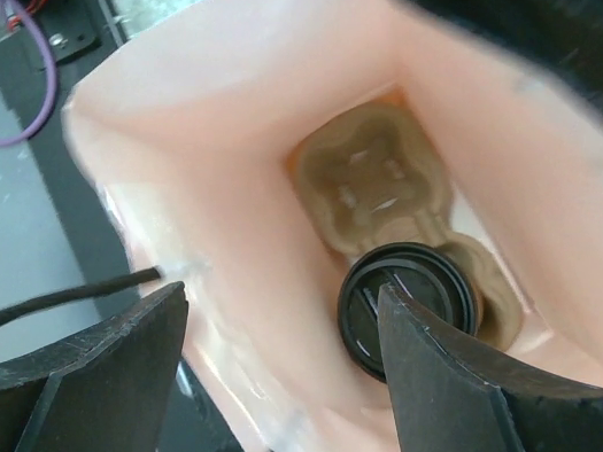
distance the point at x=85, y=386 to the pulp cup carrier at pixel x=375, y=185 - 0.301 m.
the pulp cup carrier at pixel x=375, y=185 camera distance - 0.357 m.
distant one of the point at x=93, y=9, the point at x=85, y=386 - The point at x=93, y=9.
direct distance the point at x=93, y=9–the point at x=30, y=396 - 0.472 m.
